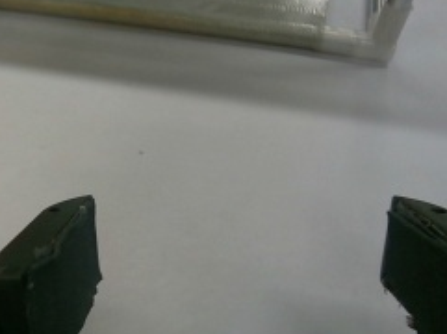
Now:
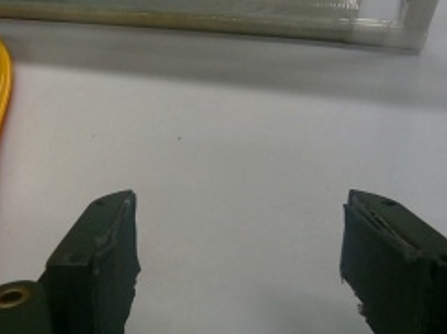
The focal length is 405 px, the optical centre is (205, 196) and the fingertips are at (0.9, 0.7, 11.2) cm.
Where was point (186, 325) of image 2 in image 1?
out of view
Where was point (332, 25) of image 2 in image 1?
[301, 31]
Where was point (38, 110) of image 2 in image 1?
out of view
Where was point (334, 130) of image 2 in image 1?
[307, 143]
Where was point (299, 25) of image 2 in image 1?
[267, 29]
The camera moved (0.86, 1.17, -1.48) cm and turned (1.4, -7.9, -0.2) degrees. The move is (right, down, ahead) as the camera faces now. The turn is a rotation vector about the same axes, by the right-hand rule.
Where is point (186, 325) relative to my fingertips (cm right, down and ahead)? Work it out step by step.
Match in image 1: out of view, so can't triangulate
Depth ≈ 13.2 cm
Right of the camera = (x − centre x) × depth ÷ focal length = (186 − 205) × 13.2 ÷ 405 = -0.6 cm
Down from the camera = (y − centre y) × depth ÷ focal length = (325 − 196) × 13.2 ÷ 405 = 4.2 cm
From the fingertips = (right, down, depth) − fingertips = (-0.6, 4.2, 13.2) − (0.9, 0.7, 11.2) = (-1.5, 3.5, 2.0) cm
Between the fingers? no
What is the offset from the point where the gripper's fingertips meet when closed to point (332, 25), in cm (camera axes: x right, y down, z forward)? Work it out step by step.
Match in image 1: (301, 31)
Lens distortion: small
With the camera's turn undone = (301, 31) rotated by (-1.4, 7.9, 0.2) degrees = (362, 36)
Shift in x = 362 − 332 = 30 px
Pixels from centre = 362 − 205 = 157 px
Depth = (focal length × move right − pixels from centre × move ahead) ÷ shift = (405 × 0.86 − 157 × (-1.48)) ÷ 30 = (348.3 − (-232.36)) ÷ 30 = 580.66 ÷ 30 = 19.4 cm
Right of the camera = (x − centre x) × depth ÷ focal length = (332 − 205) × 19.4 ÷ 405 = 6.1 cm
Down from the camera = (y − centre y) × depth ÷ focal length = (25 − 196) × 19.4 ÷ 405 = -8.2 cm
From the fingertips = (right, down, depth) − fingertips = (6.1, -8.2, 19.4) − (0.9, 0.7, 11.2) = (5.2, -8.9, 8.2) cm
Between the fingers? no
